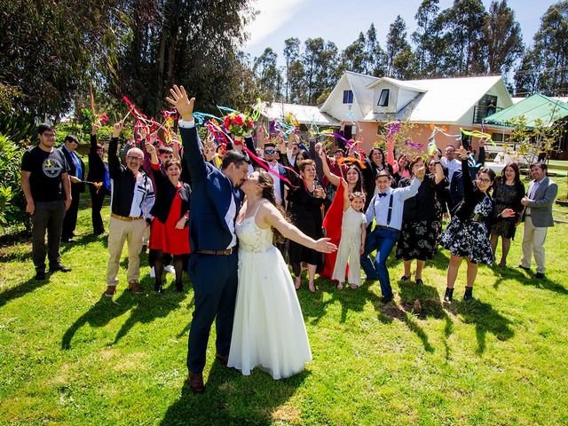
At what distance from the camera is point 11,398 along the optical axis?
343cm

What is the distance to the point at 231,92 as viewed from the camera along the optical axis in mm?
18125

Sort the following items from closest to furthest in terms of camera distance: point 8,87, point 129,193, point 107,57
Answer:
point 129,193
point 8,87
point 107,57

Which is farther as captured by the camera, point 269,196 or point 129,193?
point 129,193

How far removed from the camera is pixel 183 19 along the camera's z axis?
1675 centimetres

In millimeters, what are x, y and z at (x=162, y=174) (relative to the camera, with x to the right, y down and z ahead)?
(-1759, -561, 5512)

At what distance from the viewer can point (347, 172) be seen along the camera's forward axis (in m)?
6.32

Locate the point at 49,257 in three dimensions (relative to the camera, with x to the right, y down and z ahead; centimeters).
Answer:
(-389, 74, 629)

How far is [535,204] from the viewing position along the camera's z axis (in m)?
6.86

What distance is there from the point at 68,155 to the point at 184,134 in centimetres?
607

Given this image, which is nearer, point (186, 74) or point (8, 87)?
point (8, 87)

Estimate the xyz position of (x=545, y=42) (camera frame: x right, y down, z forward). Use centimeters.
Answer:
(3514, -2297, 5103)

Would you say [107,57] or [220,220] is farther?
[107,57]

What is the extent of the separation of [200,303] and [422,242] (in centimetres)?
410

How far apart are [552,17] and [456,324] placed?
62.0 m

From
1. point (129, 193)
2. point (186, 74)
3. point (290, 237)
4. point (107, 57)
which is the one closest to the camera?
point (290, 237)

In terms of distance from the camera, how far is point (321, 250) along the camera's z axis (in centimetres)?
316

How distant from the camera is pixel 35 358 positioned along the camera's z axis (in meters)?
3.99

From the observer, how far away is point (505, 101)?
31156 millimetres

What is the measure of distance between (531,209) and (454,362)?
14.3 feet

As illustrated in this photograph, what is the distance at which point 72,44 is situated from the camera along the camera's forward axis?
899 centimetres

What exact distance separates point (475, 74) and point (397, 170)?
1953 inches

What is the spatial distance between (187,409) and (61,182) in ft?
15.0
